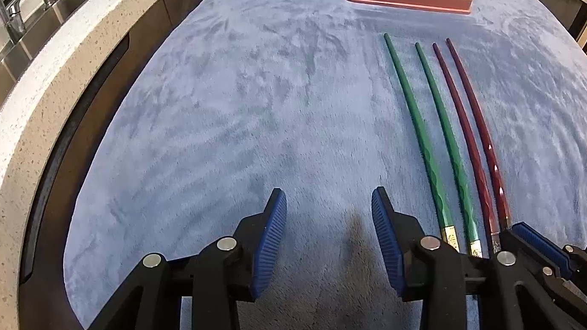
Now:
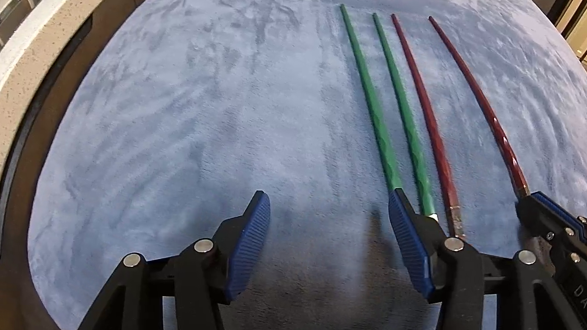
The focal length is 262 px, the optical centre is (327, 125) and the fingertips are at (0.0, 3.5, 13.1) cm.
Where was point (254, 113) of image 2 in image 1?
[312, 146]
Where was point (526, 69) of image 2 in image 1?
[555, 95]
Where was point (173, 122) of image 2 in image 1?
[228, 152]
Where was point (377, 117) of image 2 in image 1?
[427, 150]
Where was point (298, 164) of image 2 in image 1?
[357, 197]
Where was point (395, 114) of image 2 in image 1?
[443, 147]
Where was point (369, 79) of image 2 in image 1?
[418, 112]
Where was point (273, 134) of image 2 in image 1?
[332, 167]
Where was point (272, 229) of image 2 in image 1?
[333, 257]
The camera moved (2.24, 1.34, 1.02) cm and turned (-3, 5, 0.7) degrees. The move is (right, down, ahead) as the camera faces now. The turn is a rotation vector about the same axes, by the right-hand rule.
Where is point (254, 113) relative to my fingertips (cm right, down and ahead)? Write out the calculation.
Match in image 1: (312, 146)
Lens distortion: small
Corrected for the turn = (312, 146) rotated by (3, -5, -0.7) degrees = (289, 133)
Shift in x = 289 - 254 = 35 px
Pixels from centre = 289 - 327 = -38 px
Depth = (focal length × move right - pixels from centre × move ahead) / shift = (262 × 2.24 - (-38) × 1.02) / 35 = (586.88 - (-38.76)) / 35 = 625.64 / 35 = 17.9 cm
Right of the camera = (x - centre x) × depth / focal length = (254 - 327) × 17.9 / 262 = -5.0 cm
Down from the camera = (y - centre y) × depth / focal length = (113 - 125) × 17.9 / 262 = -0.8 cm
Offset = (right, down, depth) - fingertips = (-5.0, -0.8, 17.9) - (0.0, 3.5, 13.1) = (-5.0, -4.3, 4.8) cm
If I closed now, would that point be between the fingertips? no
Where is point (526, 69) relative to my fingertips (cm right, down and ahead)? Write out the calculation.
Match in image 1: (555, 95)
Lens distortion: too large to triangulate
Depth ≈ 23.1 cm
Right of the camera ≈ 22.7 cm
Down from the camera ≈ -6.3 cm
Offset = (right, down, depth) - fingertips = (22.7, -6.3, 23.1) - (0.0, 3.5, 13.1) = (22.7, -9.8, 10.0) cm
If I closed now, would that point be between the fingertips? no
